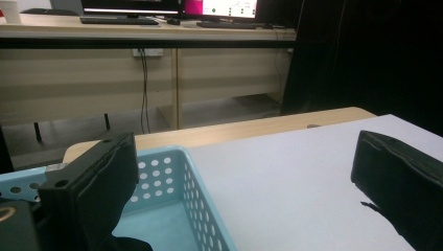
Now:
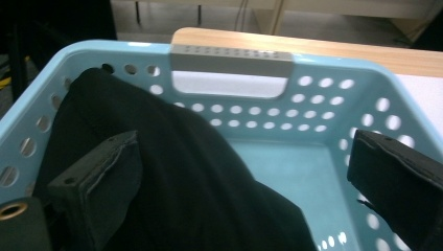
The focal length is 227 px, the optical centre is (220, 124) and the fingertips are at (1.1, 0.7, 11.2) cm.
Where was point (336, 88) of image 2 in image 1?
[164, 164]
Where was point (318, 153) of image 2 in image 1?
[176, 206]
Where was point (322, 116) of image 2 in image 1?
[166, 182]
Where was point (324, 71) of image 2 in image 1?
[151, 157]
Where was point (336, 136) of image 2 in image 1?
[182, 192]
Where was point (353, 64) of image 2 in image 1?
[167, 149]
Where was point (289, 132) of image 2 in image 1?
[152, 199]
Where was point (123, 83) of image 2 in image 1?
[10, 200]
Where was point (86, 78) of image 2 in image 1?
out of view
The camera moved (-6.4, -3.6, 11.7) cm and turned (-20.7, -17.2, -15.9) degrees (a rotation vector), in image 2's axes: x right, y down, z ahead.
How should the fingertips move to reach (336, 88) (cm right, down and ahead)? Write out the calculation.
Match in image 1: (164, 164)
Lens distortion: small
With the camera's turn undone = (164, 164) rotated by (20.7, 17.2, 15.9) degrees = (236, 74)
Shift in x = 236 − 336 = -100 px
Pixels from centre = 236 − 220 = 16 px
Depth = (focal length × move right − pixels from centre × move ahead) ÷ shift = (227 × (-6.4) − 16 × 11.7) ÷ (-100) = (-1452.8 − 187.2) ÷ (-100) = -1640 ÷ (-100) = 16.4 cm
Right of the camera ≈ 8.5 cm
Down from the camera ≈ -2.7 cm
From the fingertips = (right, down, depth) − fingertips = (8.5, -2.7, 16.4) − (1.1, 0.7, 11.2) = (7.4, -3.4, 5.2) cm
Between the fingers? no
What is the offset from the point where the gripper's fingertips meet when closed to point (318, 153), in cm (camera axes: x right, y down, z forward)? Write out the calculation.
Match in image 1: (176, 206)
Lens distortion: small
With the camera's turn undone = (176, 206) rotated by (20.7, 17.2, 15.9) degrees = (237, 116)
Shift in x = 237 − 318 = -81 px
Pixels from centre = 237 − 220 = 17 px
Depth = (focal length × move right − pixels from centre × move ahead) ÷ shift = (227 × (-6.4) − 17 × 11.7) ÷ (-81) = (-1452.8 − 198.9) ÷ (-81) = -1651.7 ÷ (-81) = 20.4 cm
Right of the camera = (x − centre x) × depth ÷ focal length = (318 − 220) × 20.4 ÷ 227 = 8.8 cm
Down from the camera = (y − centre y) × depth ÷ focal length = (153 − 124) × 20.4 ÷ 227 = 2.6 cm
From the fingertips = (right, down, depth) − fingertips = (8.8, 2.6, 20.4) − (1.1, 0.7, 11.2) = (7.7, 1.9, 9.2) cm
Between the fingers? no
